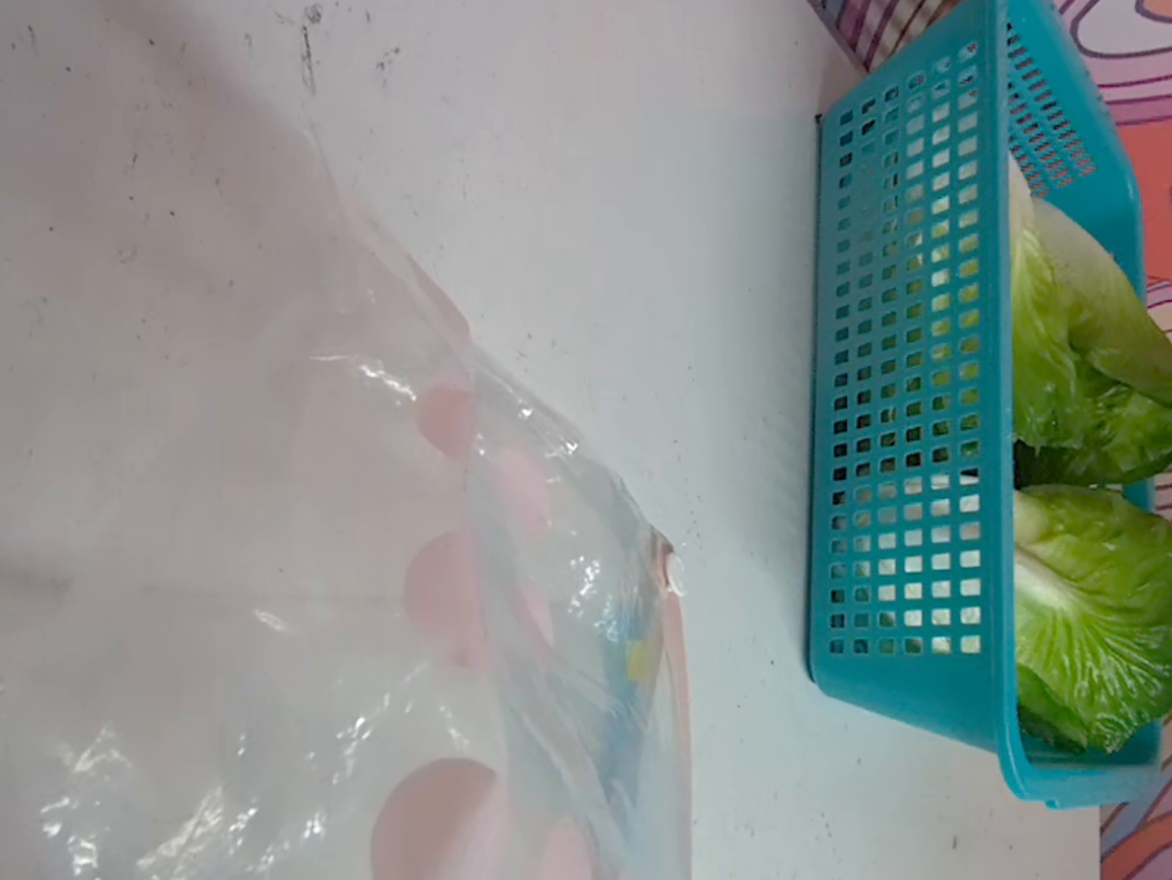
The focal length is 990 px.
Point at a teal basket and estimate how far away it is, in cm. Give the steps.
Position in the image: (978, 93)
Endpoints: (961, 3), (986, 747)
Apparent size = √((986 - 961)² + (747 - 3)²) = 744 px
True size ≈ 30.5 cm
Distance from the camera = focal length · true size / apparent size = 990 · 30.5 / 744 = 40.6 cm
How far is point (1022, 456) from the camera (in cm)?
50.8
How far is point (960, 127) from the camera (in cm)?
43.2
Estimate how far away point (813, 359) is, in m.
0.488
